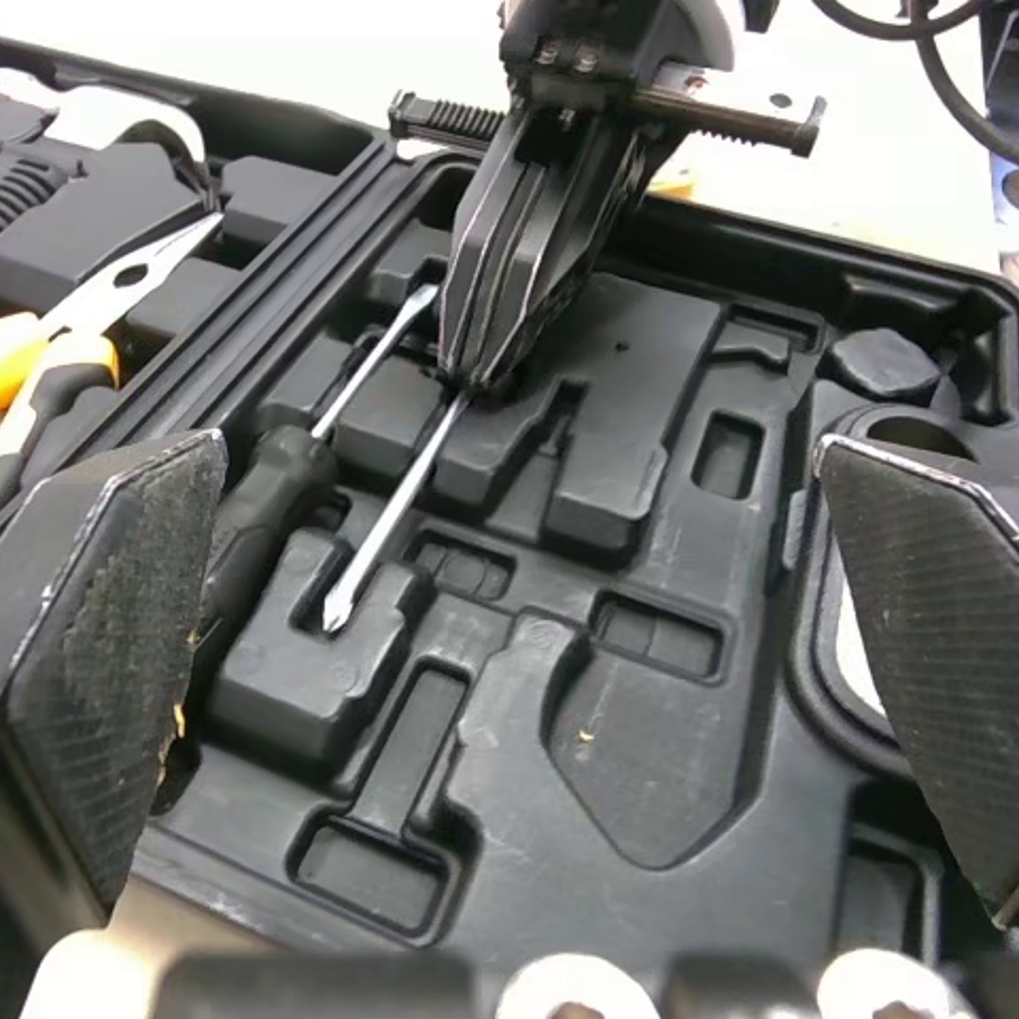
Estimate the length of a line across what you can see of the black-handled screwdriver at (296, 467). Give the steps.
True size ≈ 1.9 cm
Endpoints: (257, 444), (330, 488)
Apparent size = sqrt((330 - 257)^2 + (488 - 444)^2) = 85 px
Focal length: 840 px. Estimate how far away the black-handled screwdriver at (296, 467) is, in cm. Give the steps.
Depth = focal length * true size / apparent size = 840 * 1.9 / 85 = 18.8 cm
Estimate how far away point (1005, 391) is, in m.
0.21
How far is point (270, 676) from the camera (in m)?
0.16
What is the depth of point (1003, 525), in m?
0.07
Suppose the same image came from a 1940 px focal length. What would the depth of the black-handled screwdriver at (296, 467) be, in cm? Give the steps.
Depth = focal length * true size / apparent size = 1940 * 1.9 / 85 = 43.4 cm
